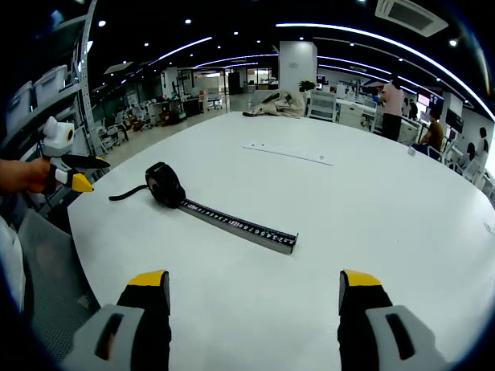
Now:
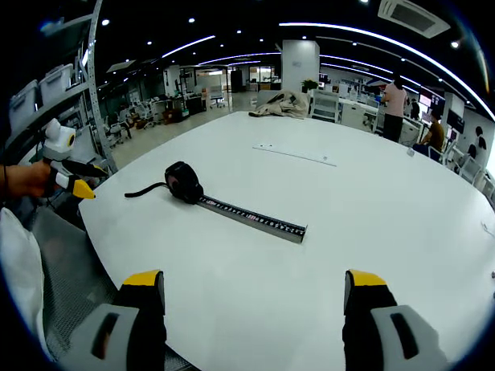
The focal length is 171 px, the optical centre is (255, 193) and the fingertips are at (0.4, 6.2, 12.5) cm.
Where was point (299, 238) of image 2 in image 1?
[288, 248]
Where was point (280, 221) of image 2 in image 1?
[266, 228]
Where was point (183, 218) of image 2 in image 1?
[166, 223]
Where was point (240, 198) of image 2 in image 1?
[225, 202]
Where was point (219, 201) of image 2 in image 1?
[201, 206]
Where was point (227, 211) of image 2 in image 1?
[209, 217]
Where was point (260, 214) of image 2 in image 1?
[244, 220]
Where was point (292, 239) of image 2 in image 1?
[281, 250]
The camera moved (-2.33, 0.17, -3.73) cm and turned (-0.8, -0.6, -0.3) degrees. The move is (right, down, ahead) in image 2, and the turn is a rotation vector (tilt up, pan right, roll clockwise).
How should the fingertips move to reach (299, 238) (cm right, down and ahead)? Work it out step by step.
Match in image 1: (288, 248)
Lens distortion: small
Without the rotation = (288, 248) rotated by (0.8, 0.6, 0.3) degrees = (289, 246)
Parallax in x = 289 − 299 = -10 px
Pixels from centre = 289 − 255 = 34 px
Depth = (focal length × move right − pixels from centre × move ahead) ÷ parallax = (171 × (-2.33) − 34 × (-3.73)) ÷ (-10) = (-398.43 − (-126.82)) ÷ (-10) = -271.61 ÷ (-10) = 27.2 cm
Right of the camera ≈ 7.3 cm
Down from the camera ≈ 7.4 cm
From the fingertips = (right, down, depth) − fingertips = (7.3, 7.4, 27.2) − (0.4, 6.2, 12.5) = (6.9, 1.2, 14.7) cm
Between the fingers? no
